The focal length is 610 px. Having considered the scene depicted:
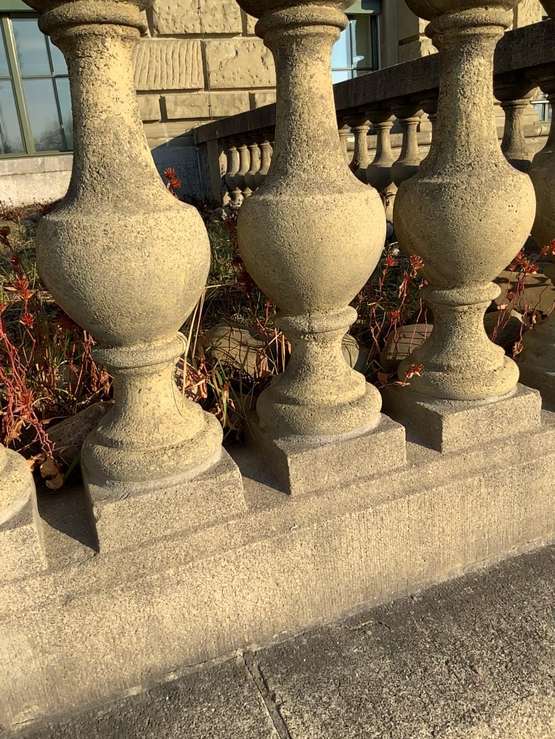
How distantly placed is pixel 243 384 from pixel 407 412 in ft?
0.90

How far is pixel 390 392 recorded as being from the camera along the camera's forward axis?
1019mm

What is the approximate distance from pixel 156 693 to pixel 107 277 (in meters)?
0.53

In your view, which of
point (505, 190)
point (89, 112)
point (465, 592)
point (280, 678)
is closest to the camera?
point (89, 112)

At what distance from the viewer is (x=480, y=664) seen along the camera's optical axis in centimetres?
81

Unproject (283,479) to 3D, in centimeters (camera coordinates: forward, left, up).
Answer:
(87, -1, -17)

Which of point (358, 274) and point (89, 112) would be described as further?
point (358, 274)

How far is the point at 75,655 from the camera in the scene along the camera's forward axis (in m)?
0.75

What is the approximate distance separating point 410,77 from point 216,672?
2961mm

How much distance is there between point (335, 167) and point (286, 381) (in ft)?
0.99

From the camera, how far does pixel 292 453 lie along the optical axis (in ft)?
2.79

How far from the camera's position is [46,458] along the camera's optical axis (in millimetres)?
836

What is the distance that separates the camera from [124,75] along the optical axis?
680mm

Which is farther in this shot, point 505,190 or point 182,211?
point 505,190

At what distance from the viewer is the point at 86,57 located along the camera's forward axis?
66cm

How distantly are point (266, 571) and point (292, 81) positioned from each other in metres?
0.64

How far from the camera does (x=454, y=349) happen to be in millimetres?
962

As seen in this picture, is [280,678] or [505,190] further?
[505,190]

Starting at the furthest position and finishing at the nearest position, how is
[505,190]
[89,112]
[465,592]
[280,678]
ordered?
[465,592]
[505,190]
[280,678]
[89,112]

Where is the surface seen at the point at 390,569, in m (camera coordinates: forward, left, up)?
(0.92, -0.17, -0.31)

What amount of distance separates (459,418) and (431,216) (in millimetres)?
310

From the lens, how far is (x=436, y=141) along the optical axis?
3.01ft

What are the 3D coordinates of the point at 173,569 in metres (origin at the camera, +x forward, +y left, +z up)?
(0.78, 0.13, -0.26)
